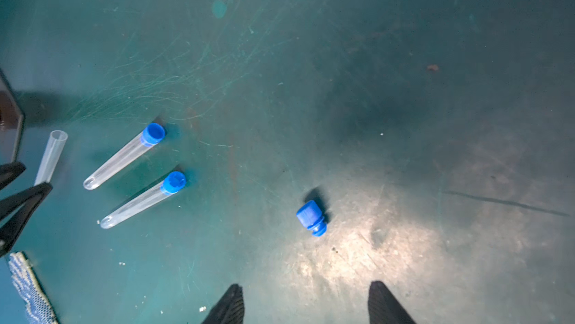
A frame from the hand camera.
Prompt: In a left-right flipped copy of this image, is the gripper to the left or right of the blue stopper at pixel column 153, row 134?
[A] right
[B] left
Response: [B] left

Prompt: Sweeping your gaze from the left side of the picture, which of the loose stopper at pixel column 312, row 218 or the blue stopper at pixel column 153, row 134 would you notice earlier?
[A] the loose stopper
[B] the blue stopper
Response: [B] the blue stopper

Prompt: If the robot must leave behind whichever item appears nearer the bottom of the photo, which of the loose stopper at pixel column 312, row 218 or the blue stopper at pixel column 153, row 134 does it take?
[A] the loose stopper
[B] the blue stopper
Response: [B] the blue stopper

